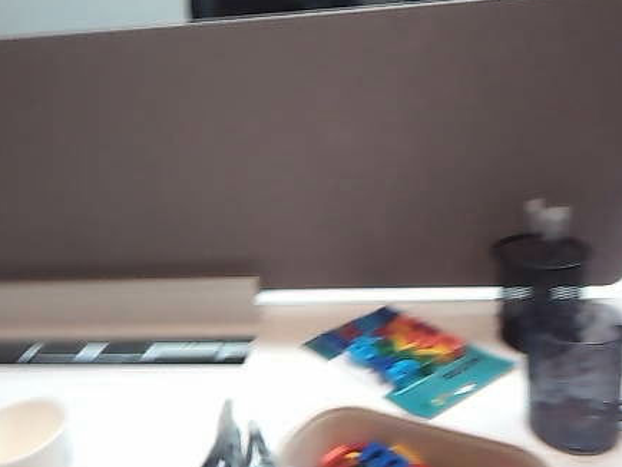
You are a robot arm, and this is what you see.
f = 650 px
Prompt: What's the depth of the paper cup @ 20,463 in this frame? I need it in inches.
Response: 16.9 in

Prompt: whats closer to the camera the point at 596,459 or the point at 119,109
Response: the point at 596,459

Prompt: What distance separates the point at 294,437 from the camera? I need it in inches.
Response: 19.3 in

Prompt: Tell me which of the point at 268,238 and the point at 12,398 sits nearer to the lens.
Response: the point at 12,398

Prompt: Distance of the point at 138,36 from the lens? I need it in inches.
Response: 27.1 in

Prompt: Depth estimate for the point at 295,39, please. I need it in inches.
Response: 26.5 in

